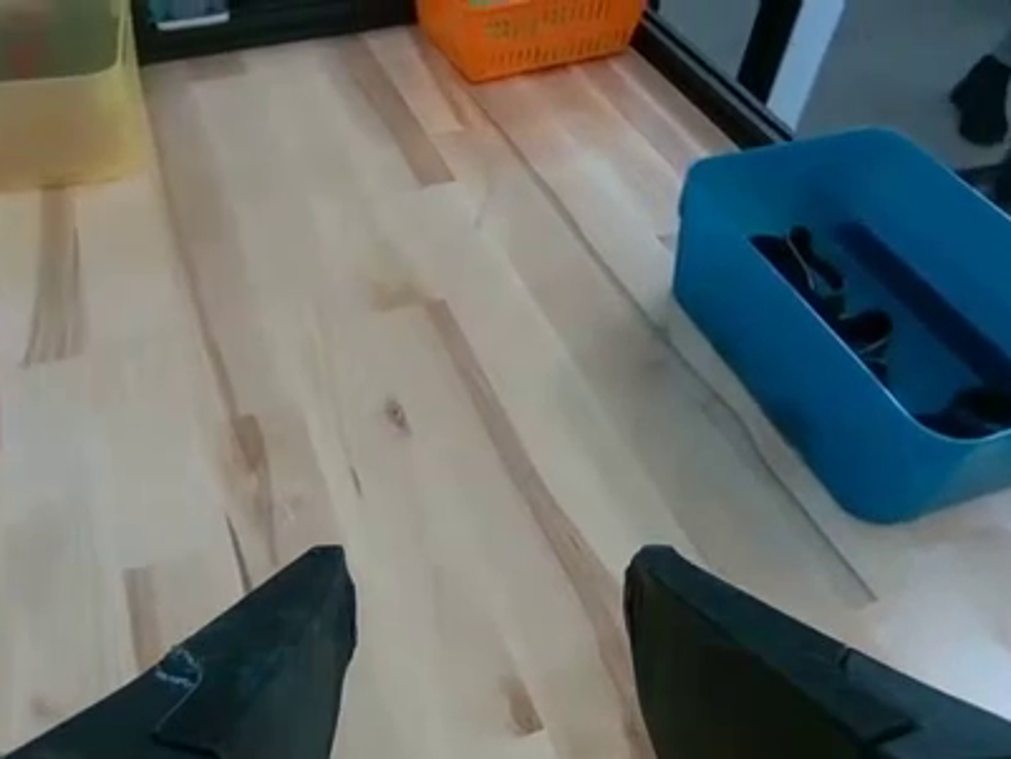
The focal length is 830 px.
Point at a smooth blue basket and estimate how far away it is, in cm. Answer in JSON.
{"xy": [1009, 311], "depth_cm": 37.2}
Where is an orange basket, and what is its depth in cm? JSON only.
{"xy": [497, 39], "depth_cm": 53.7}
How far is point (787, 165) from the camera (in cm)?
40.8
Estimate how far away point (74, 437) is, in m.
0.363
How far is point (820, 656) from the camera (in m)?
0.074
